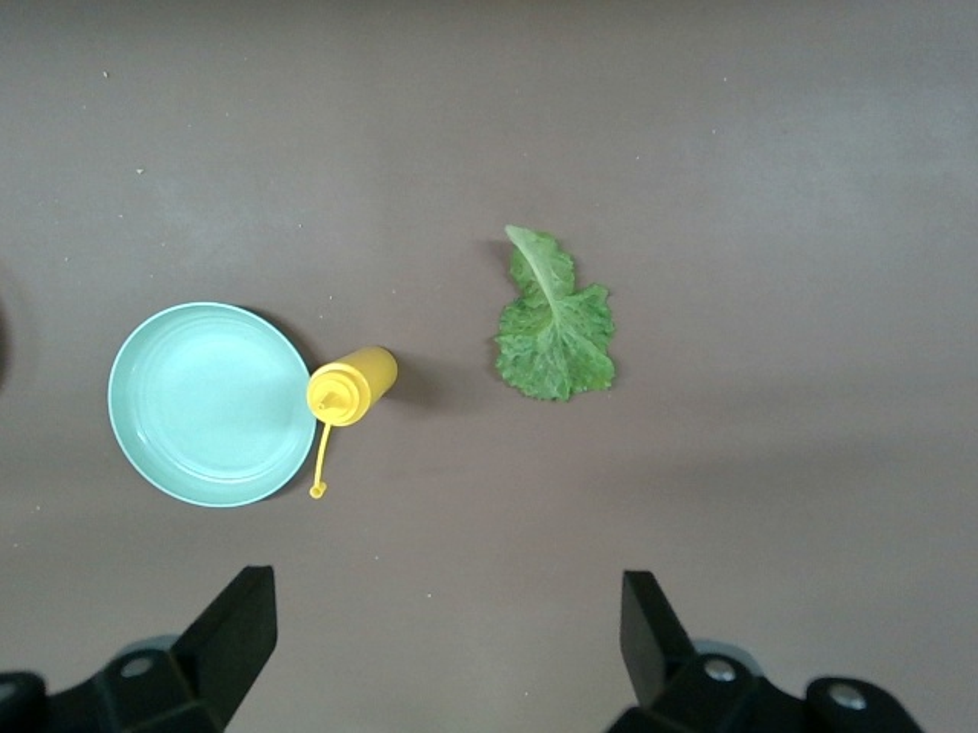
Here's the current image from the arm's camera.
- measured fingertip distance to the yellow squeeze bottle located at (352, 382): 0.278 metres
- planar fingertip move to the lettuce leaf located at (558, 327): right: 0.074 metres / up: 0.053 metres
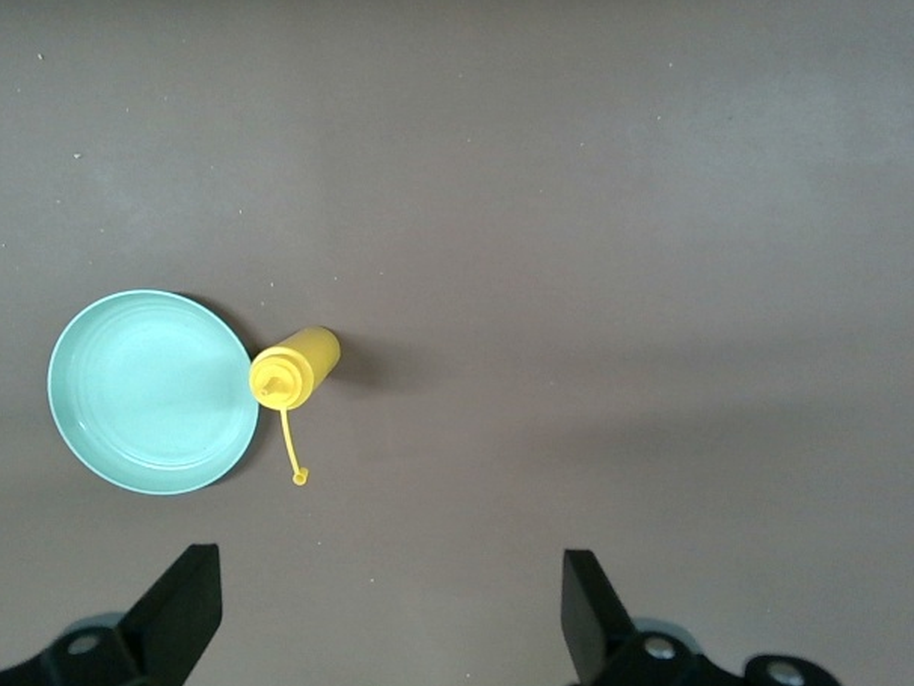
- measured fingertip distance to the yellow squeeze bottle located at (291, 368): 0.273 metres
